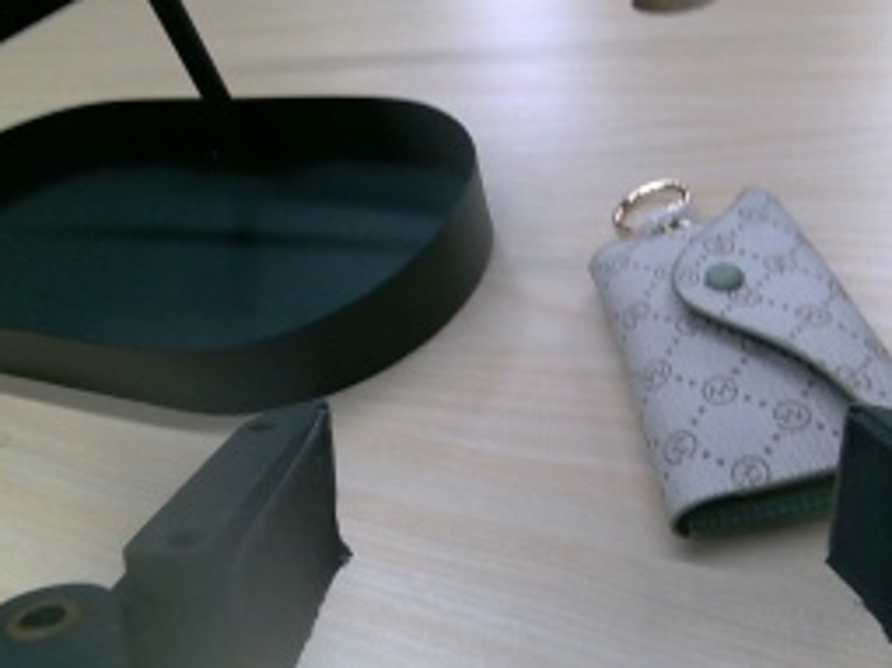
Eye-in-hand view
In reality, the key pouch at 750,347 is 6.0 cm wide.
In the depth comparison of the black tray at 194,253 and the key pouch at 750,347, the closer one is the key pouch.
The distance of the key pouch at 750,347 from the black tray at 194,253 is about 23.4 cm.
